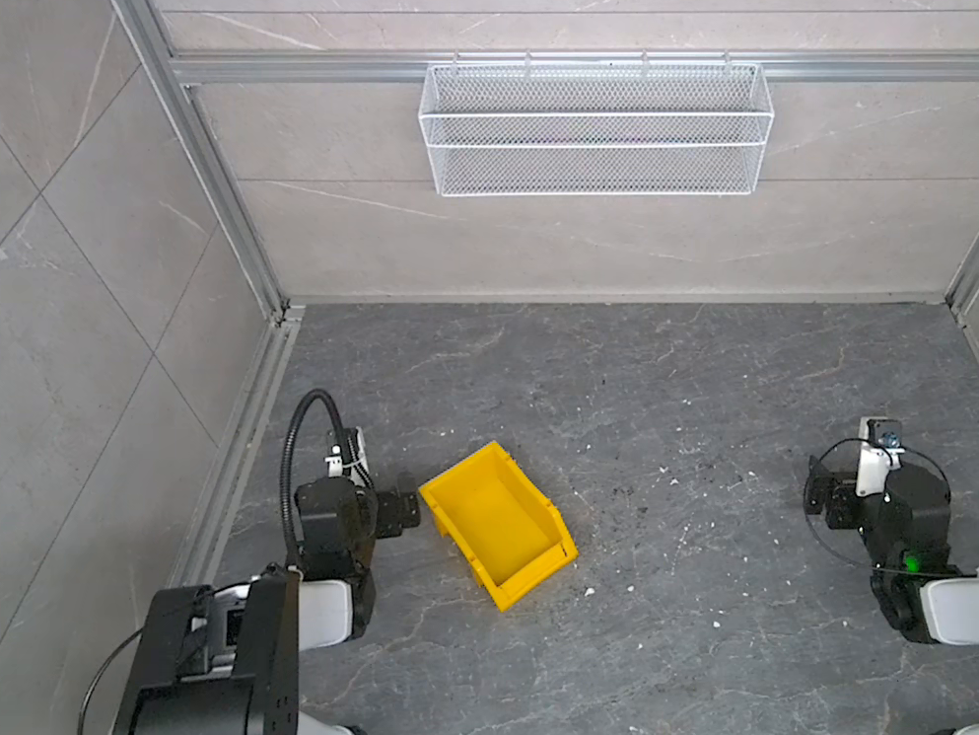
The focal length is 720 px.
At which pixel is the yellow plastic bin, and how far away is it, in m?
(520, 539), 0.959 m
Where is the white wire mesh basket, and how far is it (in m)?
(512, 137), 0.905 m
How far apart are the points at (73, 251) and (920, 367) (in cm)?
116.6
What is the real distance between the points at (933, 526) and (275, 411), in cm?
90.4
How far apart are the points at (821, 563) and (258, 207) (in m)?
0.98
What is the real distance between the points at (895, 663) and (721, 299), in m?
0.63
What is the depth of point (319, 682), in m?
0.84
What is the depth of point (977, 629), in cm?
61.5
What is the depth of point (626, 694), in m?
0.83
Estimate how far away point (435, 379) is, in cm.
112.9
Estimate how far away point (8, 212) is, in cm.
70.9
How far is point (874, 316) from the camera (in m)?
1.23
